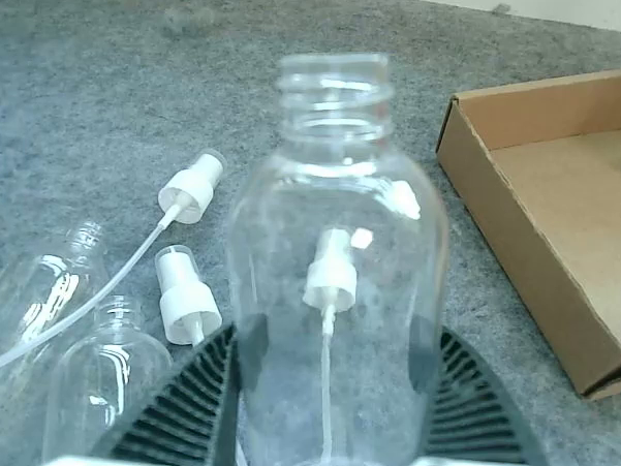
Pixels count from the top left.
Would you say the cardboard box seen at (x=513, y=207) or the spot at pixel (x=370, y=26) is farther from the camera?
The spot at pixel (x=370, y=26)

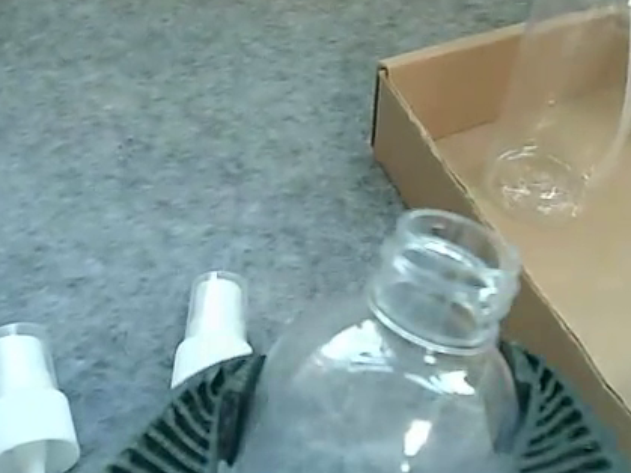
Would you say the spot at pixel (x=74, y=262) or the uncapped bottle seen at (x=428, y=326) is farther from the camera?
The spot at pixel (x=74, y=262)

